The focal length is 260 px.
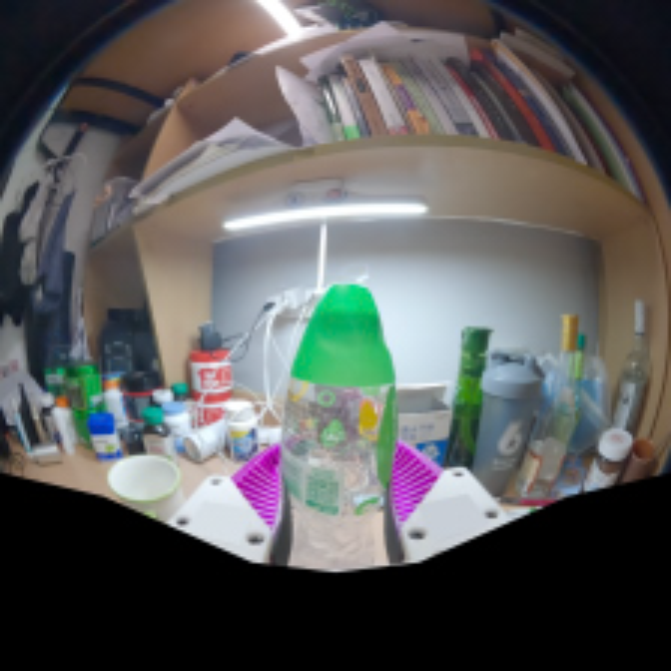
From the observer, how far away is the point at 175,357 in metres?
0.512

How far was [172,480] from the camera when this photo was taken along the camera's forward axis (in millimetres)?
231

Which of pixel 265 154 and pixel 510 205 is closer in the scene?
pixel 265 154

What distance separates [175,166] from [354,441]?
1.023 ft

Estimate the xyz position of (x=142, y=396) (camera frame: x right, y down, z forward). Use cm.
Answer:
(-40.1, 13.0, 42.0)

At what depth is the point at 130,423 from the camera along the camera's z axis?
395mm

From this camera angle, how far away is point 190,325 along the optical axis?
1.817 feet

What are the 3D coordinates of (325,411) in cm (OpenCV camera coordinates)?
(-0.4, 2.9, 9.6)

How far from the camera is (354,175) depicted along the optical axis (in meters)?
0.284

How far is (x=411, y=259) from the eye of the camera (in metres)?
0.572

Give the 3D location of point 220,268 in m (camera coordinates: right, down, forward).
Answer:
(-0.343, -0.196, 0.710)

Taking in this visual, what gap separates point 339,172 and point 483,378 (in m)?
0.322

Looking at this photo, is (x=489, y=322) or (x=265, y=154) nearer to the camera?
(x=265, y=154)

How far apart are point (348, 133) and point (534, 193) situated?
10.78 inches

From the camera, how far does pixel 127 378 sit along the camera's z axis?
1.363 ft

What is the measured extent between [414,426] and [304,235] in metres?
0.514

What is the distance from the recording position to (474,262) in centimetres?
52.7

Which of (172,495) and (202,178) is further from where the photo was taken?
(202,178)

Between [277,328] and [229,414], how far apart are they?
1.033 ft

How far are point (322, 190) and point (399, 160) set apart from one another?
11.2 centimetres

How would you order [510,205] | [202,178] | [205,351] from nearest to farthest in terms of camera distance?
1. [202,178]
2. [510,205]
3. [205,351]

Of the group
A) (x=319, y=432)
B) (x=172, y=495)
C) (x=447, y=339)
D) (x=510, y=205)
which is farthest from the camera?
(x=447, y=339)

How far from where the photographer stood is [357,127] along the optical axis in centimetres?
26.6
